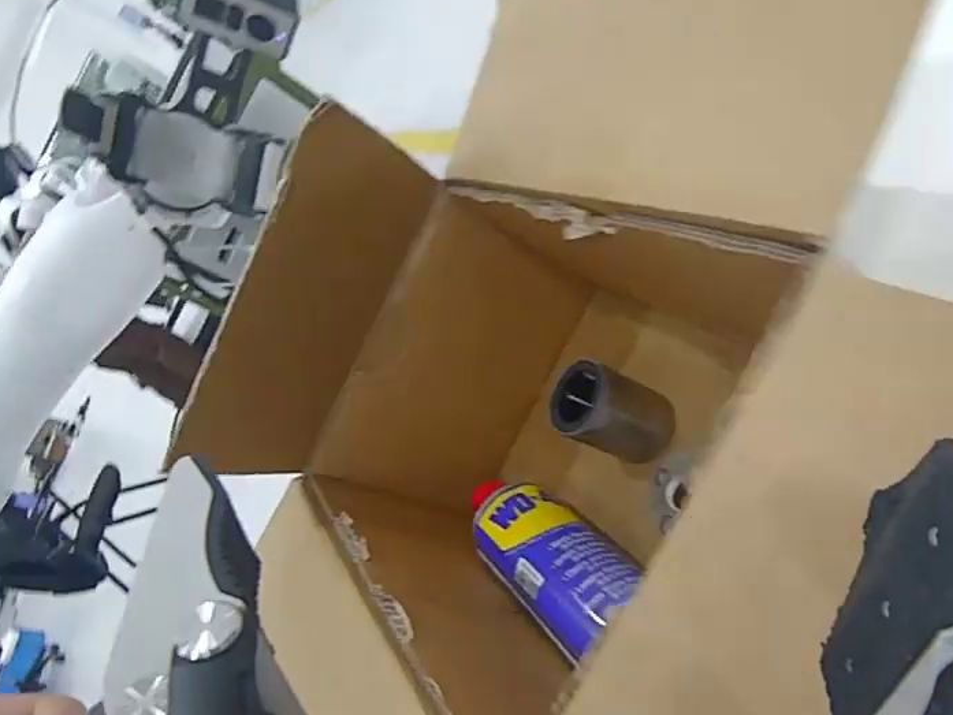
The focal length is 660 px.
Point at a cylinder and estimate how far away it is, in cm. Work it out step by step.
Position in the image: (603, 409)
Edges: (555, 385), (669, 442)
Apparent size = sqrt((669 - 555)^2 + (442 - 385)^2) = 127 px
True size ≈ 8.3 cm
Distance from the camera = focal length * true size / apparent size = 660 * 8.3 / 127 = 43.1 cm
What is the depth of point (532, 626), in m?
0.399
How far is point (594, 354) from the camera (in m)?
0.515
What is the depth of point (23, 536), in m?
2.631
